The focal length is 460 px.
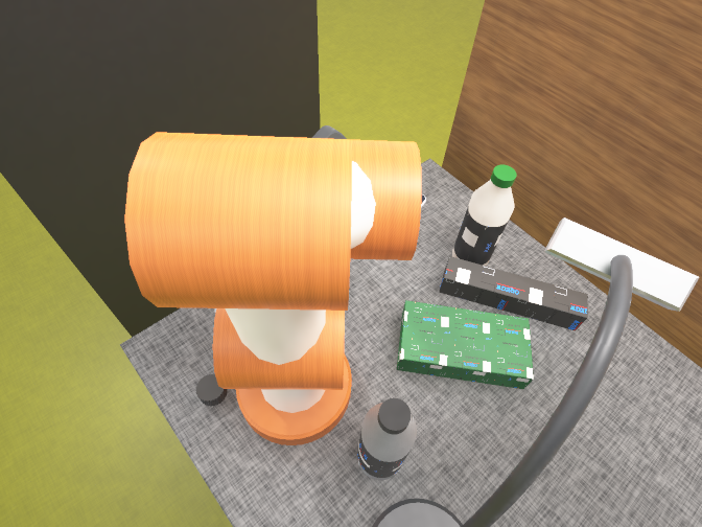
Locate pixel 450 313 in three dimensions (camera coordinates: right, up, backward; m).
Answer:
(0.138, -0.069, -0.632)

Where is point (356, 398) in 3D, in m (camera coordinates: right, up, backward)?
(0.008, -0.176, -0.599)

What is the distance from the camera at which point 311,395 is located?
529 millimetres

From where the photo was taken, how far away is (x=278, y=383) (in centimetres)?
44.0

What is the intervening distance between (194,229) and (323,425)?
36.7cm

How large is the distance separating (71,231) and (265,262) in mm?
804

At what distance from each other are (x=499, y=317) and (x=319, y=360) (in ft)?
1.02

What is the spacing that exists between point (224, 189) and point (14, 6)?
1.969 ft

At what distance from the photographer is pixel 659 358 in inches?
25.37

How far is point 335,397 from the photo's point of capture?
56.4cm

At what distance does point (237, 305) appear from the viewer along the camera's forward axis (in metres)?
0.29

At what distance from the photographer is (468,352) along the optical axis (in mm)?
598

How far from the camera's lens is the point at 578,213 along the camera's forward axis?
743mm

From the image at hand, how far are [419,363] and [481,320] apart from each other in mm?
108

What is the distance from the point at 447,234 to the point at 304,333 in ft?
1.45

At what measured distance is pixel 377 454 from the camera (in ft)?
1.48

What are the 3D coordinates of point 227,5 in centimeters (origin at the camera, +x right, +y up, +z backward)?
(-21.1, 44.0, -79.9)

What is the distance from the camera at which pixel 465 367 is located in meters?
0.59
